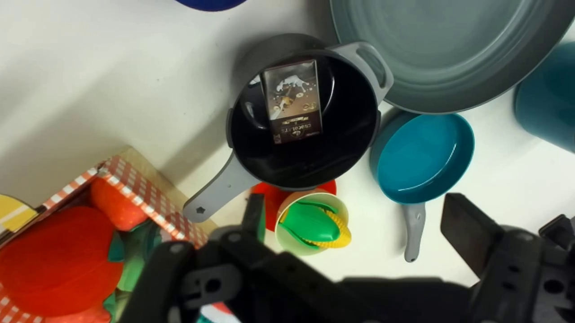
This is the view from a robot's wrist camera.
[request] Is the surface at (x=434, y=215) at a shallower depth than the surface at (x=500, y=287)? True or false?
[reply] false
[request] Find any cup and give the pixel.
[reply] (x=289, y=240)
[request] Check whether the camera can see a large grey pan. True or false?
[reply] true
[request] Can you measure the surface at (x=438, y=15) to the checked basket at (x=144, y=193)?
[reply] 0.309m
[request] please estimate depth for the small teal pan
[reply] 0.391m
